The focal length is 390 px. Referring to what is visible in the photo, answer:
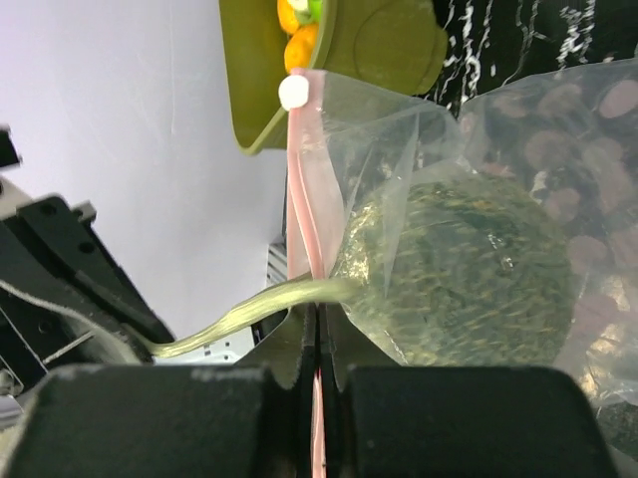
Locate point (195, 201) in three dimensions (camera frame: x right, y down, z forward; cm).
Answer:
(-25.3, -8.3, 77.6)

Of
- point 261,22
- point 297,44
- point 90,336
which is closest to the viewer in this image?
point 90,336

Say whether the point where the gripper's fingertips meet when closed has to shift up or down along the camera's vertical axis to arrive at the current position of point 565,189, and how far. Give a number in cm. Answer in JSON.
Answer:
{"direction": "up", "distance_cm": 6.4}

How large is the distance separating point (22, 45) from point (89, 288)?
0.609 m

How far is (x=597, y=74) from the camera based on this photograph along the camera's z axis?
0.297 m

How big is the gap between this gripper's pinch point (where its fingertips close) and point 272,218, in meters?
0.734

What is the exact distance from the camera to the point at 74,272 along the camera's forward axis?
7.50 inches

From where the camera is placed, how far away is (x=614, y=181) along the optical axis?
0.290 meters

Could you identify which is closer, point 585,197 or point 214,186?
point 585,197

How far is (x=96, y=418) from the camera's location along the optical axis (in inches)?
1.23

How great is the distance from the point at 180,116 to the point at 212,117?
0.059m

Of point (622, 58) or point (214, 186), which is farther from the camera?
point (214, 186)

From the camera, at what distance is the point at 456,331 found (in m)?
0.203

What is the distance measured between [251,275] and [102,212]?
331mm

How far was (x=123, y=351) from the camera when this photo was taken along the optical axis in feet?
0.521

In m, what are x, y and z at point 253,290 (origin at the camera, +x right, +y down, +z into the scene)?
(-0.160, 0.109, 0.905)

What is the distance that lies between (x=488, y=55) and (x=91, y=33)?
59.8 centimetres

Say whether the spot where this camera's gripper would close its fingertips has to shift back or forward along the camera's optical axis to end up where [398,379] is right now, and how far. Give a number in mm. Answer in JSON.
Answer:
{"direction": "back", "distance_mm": 112}

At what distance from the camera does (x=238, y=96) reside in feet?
1.808

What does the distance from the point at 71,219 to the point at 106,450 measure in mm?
223

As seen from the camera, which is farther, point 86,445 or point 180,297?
point 180,297

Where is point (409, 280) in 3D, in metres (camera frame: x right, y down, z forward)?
(0.045, 0.019, 0.204)

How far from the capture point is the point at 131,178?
70.5 cm

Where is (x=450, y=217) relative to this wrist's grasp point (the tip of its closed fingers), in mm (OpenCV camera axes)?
(74, -34, 73)

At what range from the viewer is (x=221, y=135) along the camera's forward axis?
2.498 feet

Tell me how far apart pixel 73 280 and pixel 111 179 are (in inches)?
22.65

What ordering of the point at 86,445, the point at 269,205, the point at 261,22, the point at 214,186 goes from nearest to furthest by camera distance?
the point at 86,445 → the point at 261,22 → the point at 214,186 → the point at 269,205
